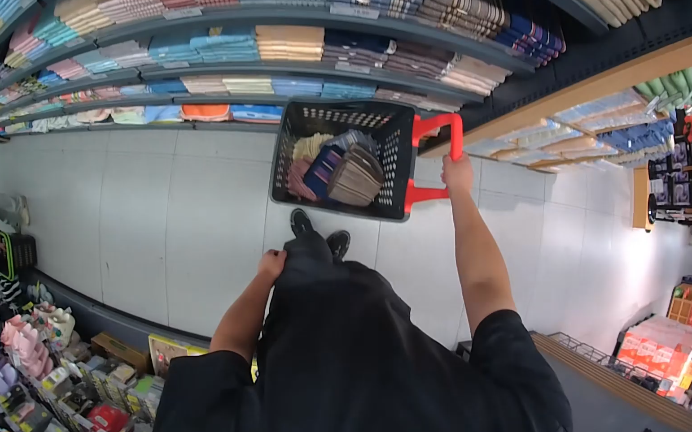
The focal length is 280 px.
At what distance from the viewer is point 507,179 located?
1.71 m

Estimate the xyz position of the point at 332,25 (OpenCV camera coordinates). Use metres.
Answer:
(-0.033, -0.466, 0.559)

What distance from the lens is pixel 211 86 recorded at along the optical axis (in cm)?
92.2

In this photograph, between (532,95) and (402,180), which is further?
(402,180)

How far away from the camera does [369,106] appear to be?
3.085 ft

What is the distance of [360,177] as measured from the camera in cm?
106.2

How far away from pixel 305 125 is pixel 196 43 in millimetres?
700

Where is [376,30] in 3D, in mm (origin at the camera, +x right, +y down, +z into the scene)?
(75, -458, 569)

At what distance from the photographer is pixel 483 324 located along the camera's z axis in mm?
324

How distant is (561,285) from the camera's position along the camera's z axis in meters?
1.99

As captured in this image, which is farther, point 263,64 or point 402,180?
point 402,180

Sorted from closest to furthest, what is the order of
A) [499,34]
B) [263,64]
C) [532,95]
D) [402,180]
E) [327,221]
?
[499,34]
[532,95]
[263,64]
[402,180]
[327,221]

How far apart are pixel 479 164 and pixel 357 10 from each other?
1.50m

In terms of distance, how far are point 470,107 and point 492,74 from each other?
0.31m

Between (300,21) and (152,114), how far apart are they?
1.17m

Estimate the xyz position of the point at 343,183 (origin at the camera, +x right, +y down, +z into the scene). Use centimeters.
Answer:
(-1.2, -12.8, 109.4)

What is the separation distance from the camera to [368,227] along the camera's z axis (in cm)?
152.1

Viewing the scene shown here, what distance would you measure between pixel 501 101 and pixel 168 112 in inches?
60.07

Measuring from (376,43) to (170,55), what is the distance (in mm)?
652

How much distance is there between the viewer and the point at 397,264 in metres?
1.59

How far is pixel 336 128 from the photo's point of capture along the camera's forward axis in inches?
48.80

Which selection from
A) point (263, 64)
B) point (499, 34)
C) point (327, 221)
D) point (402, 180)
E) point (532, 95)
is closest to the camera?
point (499, 34)

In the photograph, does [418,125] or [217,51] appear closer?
[217,51]
